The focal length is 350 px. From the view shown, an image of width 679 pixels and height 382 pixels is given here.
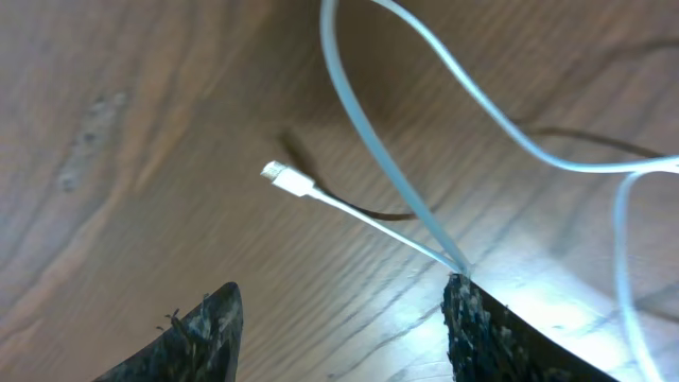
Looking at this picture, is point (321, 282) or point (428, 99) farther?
point (321, 282)

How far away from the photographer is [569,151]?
148 millimetres

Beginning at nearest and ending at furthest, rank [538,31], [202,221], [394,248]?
[538,31]
[394,248]
[202,221]

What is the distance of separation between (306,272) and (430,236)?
0.07 meters

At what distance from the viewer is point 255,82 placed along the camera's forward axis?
0.18 meters

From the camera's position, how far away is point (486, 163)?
0.518 feet

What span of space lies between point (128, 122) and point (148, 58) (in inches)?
1.54

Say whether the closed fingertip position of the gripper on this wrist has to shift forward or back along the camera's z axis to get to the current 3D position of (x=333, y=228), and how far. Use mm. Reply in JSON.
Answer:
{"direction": "forward", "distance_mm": 88}

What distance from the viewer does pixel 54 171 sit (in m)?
0.22

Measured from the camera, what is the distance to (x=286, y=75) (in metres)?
0.17

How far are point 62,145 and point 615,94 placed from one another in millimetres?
301

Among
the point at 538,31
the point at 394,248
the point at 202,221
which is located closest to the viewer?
the point at 538,31

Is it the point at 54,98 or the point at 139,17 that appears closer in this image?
the point at 139,17

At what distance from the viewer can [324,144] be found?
17.5 centimetres

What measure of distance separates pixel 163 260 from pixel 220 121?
0.317 feet

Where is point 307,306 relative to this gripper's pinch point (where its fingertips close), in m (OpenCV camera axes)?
(-0.016, 0.031, 0.100)

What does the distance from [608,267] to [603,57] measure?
9.1 centimetres

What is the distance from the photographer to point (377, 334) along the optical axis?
0.614 feet

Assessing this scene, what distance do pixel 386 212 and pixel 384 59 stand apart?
0.241ft

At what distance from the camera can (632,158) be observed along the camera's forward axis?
14.3cm

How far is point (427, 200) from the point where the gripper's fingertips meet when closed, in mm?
90

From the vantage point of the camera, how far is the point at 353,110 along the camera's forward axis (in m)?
0.17

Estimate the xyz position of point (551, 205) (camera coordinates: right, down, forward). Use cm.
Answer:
(9.7, 0.7, 15.4)

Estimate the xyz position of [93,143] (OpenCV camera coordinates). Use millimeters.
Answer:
(-150, -28, 212)

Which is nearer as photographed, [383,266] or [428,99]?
[428,99]

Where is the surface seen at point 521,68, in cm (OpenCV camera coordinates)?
(8.0, -5.2, 14.7)

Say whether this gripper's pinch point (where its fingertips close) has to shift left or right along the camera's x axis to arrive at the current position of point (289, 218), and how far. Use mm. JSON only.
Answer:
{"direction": "left", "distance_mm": 26}
